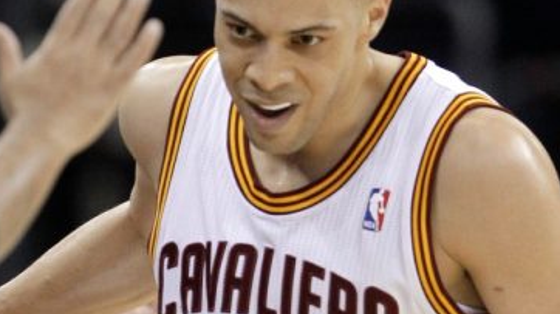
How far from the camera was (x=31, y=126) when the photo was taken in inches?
295

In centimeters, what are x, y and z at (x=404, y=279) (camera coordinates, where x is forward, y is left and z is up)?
(872, -24, -24)

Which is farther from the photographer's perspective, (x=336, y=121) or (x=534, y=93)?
(x=534, y=93)

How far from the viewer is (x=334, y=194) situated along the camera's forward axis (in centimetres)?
902

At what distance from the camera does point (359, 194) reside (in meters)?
8.95

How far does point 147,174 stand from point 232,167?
59 cm

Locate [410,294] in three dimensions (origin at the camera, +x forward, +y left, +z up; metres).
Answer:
(8.72, -0.26, -0.27)

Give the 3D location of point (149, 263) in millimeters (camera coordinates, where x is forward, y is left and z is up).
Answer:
(10108, 296, -242)

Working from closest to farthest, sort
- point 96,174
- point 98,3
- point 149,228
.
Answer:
point 98,3 < point 149,228 < point 96,174

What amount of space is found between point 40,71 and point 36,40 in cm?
1139

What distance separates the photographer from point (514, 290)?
845 cm

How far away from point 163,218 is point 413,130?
83cm

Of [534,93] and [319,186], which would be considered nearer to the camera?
[319,186]

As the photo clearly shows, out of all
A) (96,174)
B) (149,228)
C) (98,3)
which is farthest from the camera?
(96,174)

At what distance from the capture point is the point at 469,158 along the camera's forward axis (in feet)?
28.3

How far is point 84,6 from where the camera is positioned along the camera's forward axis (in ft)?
26.7

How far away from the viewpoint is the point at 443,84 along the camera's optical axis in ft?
29.8

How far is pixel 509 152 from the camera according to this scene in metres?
8.55

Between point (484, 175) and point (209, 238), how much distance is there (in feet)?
3.16

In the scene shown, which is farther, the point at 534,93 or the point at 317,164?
the point at 534,93

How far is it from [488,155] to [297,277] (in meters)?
0.60

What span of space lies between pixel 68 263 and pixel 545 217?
1.89 metres

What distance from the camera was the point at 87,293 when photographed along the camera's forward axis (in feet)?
32.8
